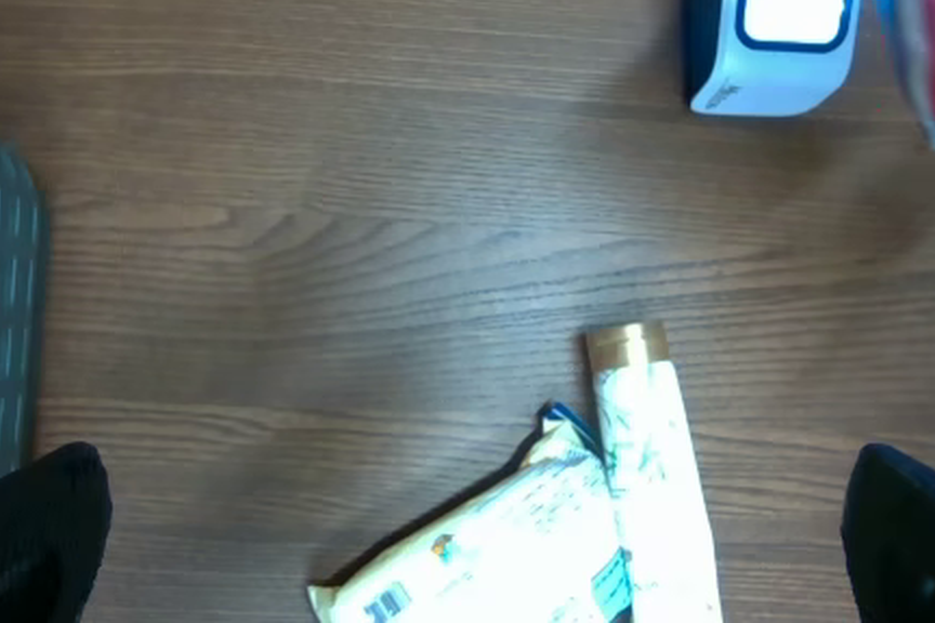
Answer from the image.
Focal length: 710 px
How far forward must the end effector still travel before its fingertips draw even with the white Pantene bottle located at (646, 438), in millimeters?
242

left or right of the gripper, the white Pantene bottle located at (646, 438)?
right

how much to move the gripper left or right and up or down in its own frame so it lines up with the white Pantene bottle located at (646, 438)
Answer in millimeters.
right by 105, then down by 212

